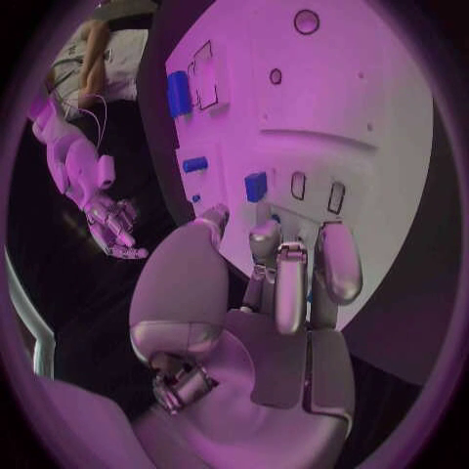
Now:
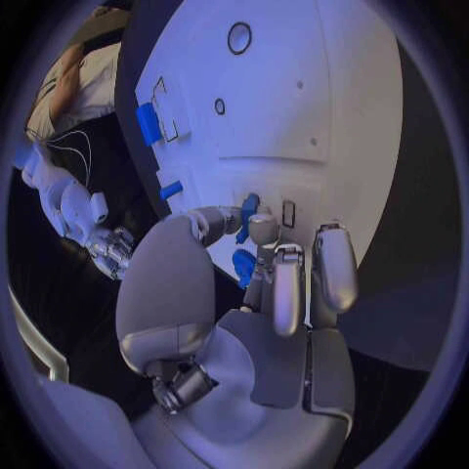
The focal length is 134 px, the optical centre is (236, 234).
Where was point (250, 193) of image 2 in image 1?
[295, 172]
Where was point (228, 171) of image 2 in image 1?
[270, 147]
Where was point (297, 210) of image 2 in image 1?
[347, 194]
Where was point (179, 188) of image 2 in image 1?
[203, 164]
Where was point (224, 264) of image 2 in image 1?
[237, 260]
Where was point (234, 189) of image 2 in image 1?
[276, 166]
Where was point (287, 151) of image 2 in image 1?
[344, 131]
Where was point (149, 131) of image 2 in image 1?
[178, 99]
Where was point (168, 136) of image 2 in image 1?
[203, 103]
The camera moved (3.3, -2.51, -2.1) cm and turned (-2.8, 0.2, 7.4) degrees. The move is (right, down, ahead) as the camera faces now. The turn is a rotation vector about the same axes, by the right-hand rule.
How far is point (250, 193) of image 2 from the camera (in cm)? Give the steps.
In image 1: (295, 172)
Lens distortion: too large to triangulate
Depth by eye ~ 12.7 cm
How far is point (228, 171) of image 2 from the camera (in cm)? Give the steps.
In image 1: (270, 147)
Lens distortion: too large to triangulate
Depth by eye ~ 13.7 cm
